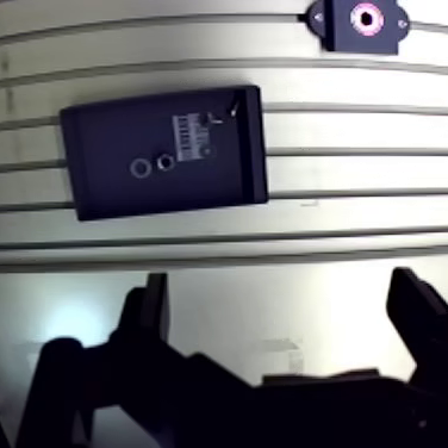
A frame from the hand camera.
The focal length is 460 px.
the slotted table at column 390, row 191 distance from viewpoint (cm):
51.6
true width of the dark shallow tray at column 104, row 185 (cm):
13.1
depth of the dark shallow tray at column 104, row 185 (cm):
50.6
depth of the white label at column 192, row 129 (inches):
19.0
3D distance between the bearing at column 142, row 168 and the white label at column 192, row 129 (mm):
70
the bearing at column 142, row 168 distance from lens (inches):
19.6
